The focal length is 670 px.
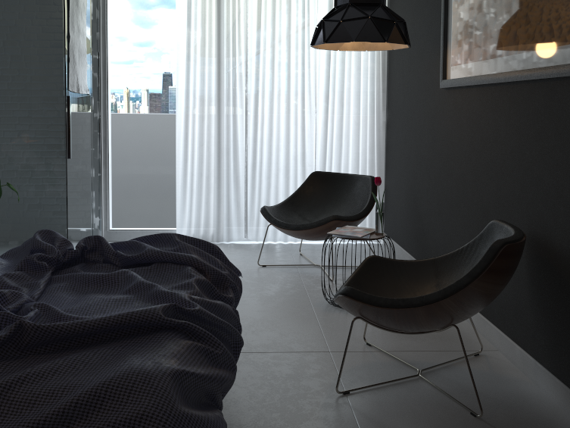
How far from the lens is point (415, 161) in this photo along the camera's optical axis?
195 inches

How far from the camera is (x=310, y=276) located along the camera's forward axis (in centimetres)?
483

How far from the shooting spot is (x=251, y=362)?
322cm

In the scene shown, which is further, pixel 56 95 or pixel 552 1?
pixel 56 95

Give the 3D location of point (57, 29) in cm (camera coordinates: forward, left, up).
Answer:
(448, 156, 126)

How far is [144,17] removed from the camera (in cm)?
570

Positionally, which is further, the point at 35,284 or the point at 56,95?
the point at 56,95

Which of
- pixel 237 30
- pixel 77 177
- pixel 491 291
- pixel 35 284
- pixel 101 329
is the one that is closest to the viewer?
pixel 101 329

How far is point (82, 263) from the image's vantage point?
2.79 m

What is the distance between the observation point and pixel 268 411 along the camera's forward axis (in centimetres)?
272

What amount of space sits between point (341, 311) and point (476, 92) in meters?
1.48

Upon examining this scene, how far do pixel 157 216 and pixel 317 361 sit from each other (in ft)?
10.2

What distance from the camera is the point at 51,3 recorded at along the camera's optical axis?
4.44m

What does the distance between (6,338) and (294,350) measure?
69.1 inches

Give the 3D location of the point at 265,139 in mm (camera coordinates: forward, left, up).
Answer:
(5866, 174, 662)

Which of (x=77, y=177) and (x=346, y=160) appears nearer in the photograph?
(x=77, y=177)

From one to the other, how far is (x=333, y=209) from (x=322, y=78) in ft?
4.18

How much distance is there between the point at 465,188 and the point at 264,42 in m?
2.54

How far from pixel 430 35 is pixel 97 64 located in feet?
9.20

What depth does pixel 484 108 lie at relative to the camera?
11.8 feet

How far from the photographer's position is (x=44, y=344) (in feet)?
6.36

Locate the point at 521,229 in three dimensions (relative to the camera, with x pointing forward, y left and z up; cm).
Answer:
(316, -110, -7)

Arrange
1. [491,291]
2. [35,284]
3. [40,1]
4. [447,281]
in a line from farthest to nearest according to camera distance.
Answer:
[40,1] → [447,281] → [491,291] → [35,284]
